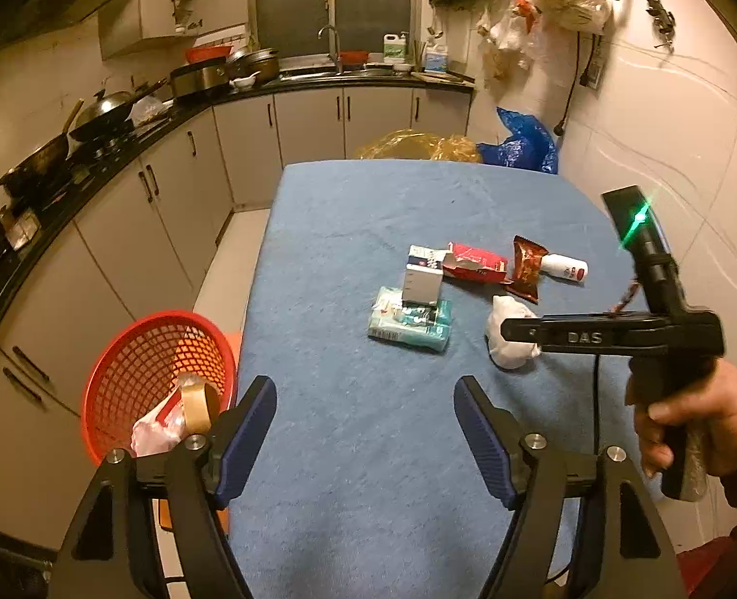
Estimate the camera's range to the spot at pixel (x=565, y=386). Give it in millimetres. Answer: 251 millimeters
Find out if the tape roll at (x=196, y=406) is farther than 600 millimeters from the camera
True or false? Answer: false
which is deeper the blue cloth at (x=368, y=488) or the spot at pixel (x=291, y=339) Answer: the spot at pixel (x=291, y=339)
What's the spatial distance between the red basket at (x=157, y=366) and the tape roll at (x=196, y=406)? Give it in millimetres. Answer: 96 millimeters
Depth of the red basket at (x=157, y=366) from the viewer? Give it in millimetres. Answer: 317 millimeters
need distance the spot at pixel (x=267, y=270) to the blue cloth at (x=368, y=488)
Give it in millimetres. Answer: 267 millimeters
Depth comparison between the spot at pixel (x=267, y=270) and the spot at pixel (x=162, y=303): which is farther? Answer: the spot at pixel (x=162, y=303)
